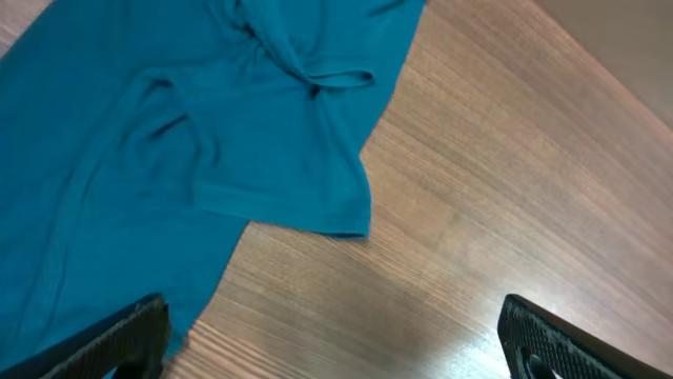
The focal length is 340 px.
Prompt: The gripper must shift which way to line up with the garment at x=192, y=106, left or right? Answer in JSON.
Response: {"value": "left"}

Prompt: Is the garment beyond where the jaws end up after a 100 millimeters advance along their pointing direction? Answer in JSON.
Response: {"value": true}

